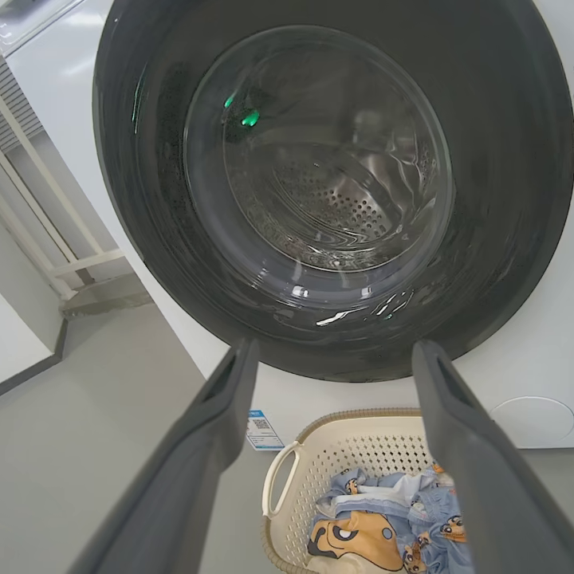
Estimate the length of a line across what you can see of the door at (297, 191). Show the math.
Physical size ≈ 46.5 cm
Edges: (108, 191), (572, 191)
Size in the image = 572 - 108 = 464 px
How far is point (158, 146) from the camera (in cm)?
42.3
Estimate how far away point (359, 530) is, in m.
0.478
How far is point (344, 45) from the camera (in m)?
0.336
